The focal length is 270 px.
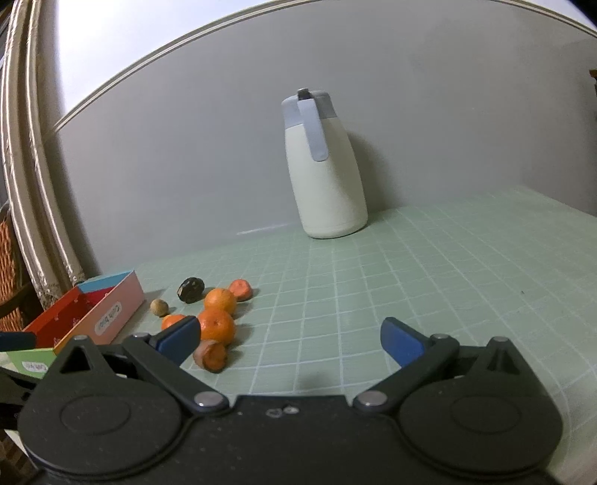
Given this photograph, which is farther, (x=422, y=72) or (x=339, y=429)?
(x=422, y=72)

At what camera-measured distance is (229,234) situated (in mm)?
668

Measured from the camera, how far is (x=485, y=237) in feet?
1.103

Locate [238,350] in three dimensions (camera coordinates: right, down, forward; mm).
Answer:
(-54, 96, 265)

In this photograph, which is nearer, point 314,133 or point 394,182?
point 314,133

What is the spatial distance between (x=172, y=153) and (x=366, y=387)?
2.149 ft

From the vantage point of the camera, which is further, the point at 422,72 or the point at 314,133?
the point at 422,72

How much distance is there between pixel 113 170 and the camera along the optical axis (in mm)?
652

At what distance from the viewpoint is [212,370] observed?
234 millimetres

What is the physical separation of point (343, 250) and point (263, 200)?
26.7 cm

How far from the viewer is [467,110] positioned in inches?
18.89

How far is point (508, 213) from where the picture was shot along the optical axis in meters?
0.384

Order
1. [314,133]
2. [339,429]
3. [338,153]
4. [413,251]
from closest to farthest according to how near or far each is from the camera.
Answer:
[339,429] → [413,251] → [314,133] → [338,153]

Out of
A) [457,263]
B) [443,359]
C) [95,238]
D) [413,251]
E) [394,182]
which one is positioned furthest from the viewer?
[95,238]

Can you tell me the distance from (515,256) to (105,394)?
387 millimetres

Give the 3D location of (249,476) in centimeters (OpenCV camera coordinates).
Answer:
(-0.7, 3.7, 3.5)

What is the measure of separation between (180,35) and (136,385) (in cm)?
79.1

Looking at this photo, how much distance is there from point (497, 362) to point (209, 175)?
0.652m

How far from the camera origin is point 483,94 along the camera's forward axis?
45.5cm

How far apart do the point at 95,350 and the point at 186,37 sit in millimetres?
747

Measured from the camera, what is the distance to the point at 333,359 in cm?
22.1

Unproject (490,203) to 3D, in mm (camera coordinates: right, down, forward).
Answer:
(398, -100, 446)

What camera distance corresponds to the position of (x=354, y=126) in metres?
0.540
